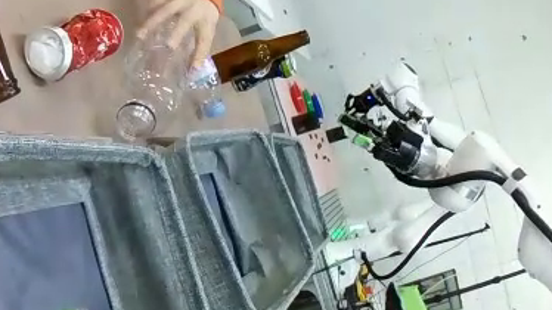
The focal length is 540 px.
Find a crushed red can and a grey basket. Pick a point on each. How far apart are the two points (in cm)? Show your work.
Crushed red can: at (81, 42), depth: about 48.8 cm
Grey basket: at (295, 157), depth: about 111.5 cm
Gap in the image plane: about 30.7 cm
Depth gap = 111.5 - 48.8 = 62.7 cm
Straight-line distance = sqrt(gap in the image plane^2 + depth gap^2) = sqrt(30.7^2 + 62.7^2) = 69.8 cm
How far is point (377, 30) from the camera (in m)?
3.523
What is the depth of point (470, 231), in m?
3.251
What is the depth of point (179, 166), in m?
0.527
